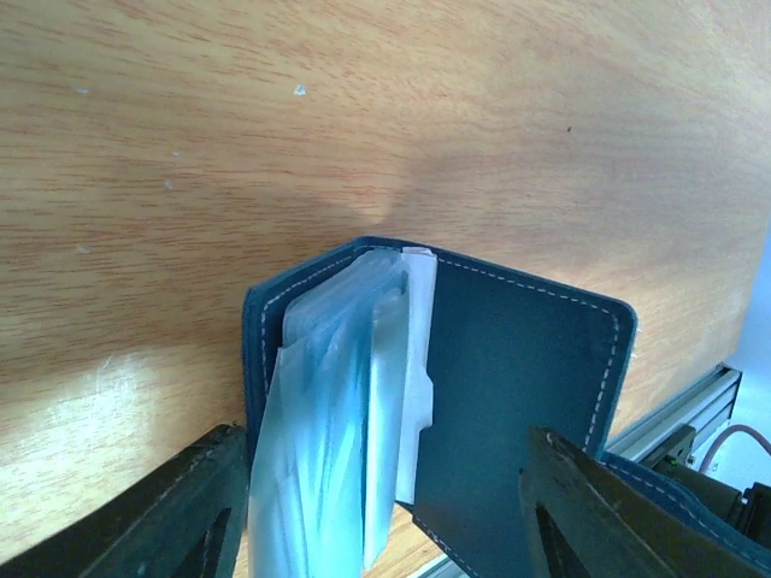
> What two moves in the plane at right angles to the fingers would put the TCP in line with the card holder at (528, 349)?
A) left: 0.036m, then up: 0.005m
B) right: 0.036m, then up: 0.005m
B)
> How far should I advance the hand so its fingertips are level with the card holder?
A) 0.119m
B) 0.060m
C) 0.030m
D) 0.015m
C)
